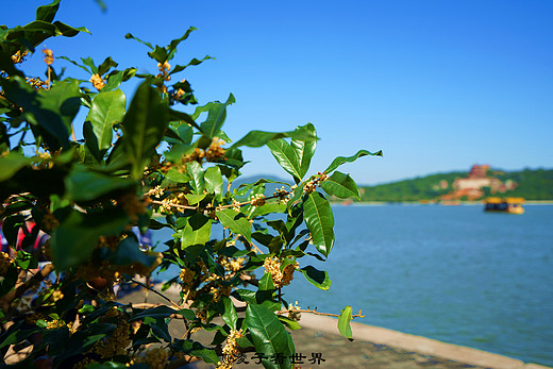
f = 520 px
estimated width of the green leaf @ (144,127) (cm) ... 4.1
